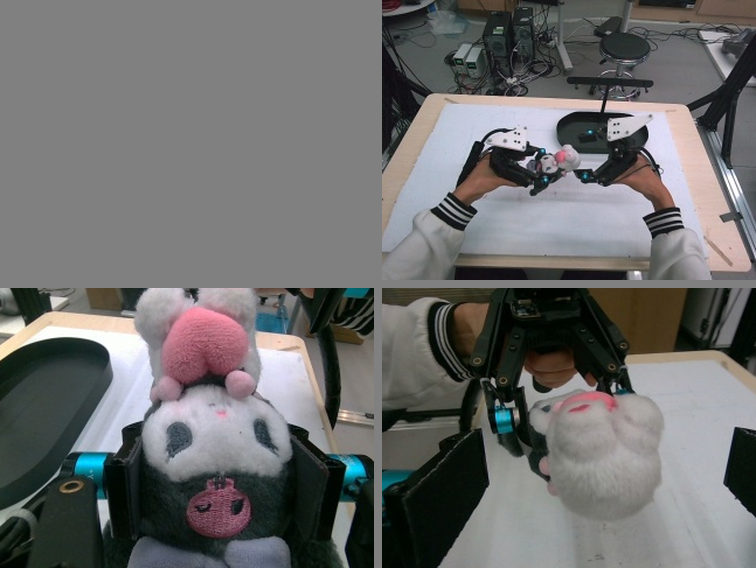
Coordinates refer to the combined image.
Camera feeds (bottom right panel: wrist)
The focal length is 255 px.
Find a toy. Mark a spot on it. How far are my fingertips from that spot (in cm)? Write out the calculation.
Where the fingertips would meet: at (598, 442), depth ≈ 11.2 cm
Toy: at (602, 457), depth ≈ 9.1 cm
Ahead = object depth - fingertip depth = 9.1 - 11.2 = -2.1 cm
Right of the fingertips ≈ 0.0 cm
Down from the fingertips ≈ 0.4 cm
Straight-line distance = √(ahead² + right² + down²) = √((-2.1)² + 0.0² + 0.4²) = 2.1 cm
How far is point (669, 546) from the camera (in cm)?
25.7
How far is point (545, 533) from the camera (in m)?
0.271
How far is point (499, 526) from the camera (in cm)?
27.8
